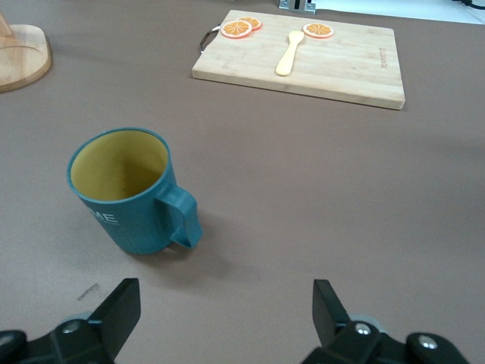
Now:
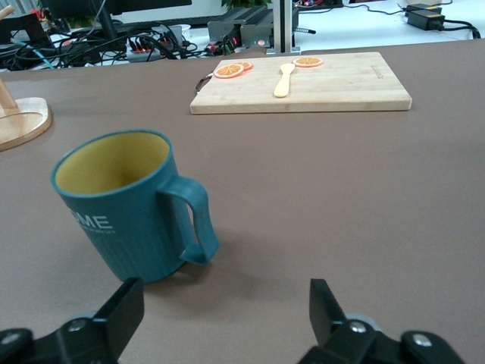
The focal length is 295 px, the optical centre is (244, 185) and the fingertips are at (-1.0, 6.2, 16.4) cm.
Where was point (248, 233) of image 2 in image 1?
[230, 220]
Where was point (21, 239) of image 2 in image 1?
[32, 197]
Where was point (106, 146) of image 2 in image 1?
[112, 141]
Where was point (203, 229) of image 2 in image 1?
[190, 226]
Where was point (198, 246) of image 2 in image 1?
[185, 235]
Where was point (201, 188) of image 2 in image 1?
[191, 197]
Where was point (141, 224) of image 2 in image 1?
[140, 220]
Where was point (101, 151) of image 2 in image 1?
[108, 145]
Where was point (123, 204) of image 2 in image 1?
[127, 208]
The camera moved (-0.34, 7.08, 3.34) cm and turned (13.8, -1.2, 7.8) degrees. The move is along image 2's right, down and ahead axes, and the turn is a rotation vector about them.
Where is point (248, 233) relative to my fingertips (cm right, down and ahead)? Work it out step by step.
Match in image 1: (230, 220)
Lens distortion: small
Corrected for the turn = (230, 220) rotated by (-13.8, 1.2, -7.8) degrees = (246, 297)
Parallax in y = 297 - 233 = 64 px
Pixels from centre = 297 - 185 = 112 px
Depth = (focal length * move down - pixels from centre * move ahead) / parallax = (295 * 7.08 - 112 * 3.34) / 64 = (2088.6 - 374.08) / 64 = 1714.52 / 64 = 26.8 cm
Right of the camera = (x - centre x) * depth / focal length = (248 - 244) * 26.8 / 295 = 0.4 cm
Down from the camera = (y - centre y) * depth / focal length = (233 - 185) * 26.8 / 295 = 4.4 cm
From the fingertips = (right, down, depth) - fingertips = (0.4, 4.4, 26.8) - (-1.0, 6.2, 16.4) = (1.4, -1.8, 10.4) cm
Would closing now pinch that exact spot? no
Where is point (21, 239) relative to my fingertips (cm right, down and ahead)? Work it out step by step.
Match in image 1: (32, 197)
Lens distortion: small
Corrected for the turn = (32, 197) rotated by (-13.8, 1.2, -7.8) degrees = (39, 299)
Parallax in y = 299 - 239 = 60 px
Pixels from centre = 299 - 185 = 114 px
Depth = (focal length * move down - pixels from centre * move ahead) / parallax = (295 * 7.08 - 114 * 3.34) / 60 = (2088.6 - 380.76) / 60 = 1707.84 / 60 = 28.5 cm
Right of the camera: about -21.8 cm
Down from the camera: about 5.3 cm
From the fingertips = (right, down, depth) - fingertips = (-21.8, 5.3, 28.5) - (-1.0, 6.2, 16.4) = (-20.8, -0.9, 12.1) cm
Would closing now pinch that exact spot? no
